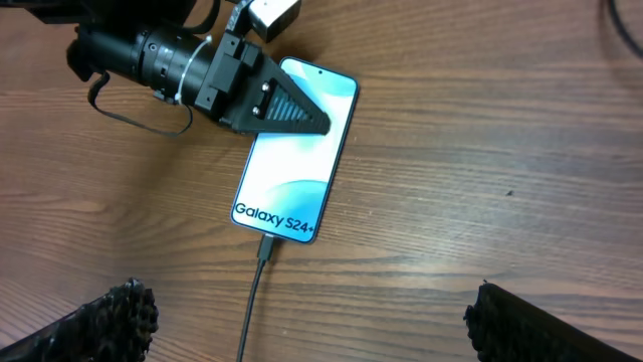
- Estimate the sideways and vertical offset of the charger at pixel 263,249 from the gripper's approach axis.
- 0.050 meters to the left, 0.108 meters down
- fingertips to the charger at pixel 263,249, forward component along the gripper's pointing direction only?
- ~0.168 meters
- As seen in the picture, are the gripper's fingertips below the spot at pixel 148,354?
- no
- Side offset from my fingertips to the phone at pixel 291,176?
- 0.026 meters to the left
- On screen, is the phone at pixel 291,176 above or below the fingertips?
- above
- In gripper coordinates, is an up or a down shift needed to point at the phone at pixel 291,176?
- down
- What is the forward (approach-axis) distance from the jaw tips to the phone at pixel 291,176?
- ~0.202 meters
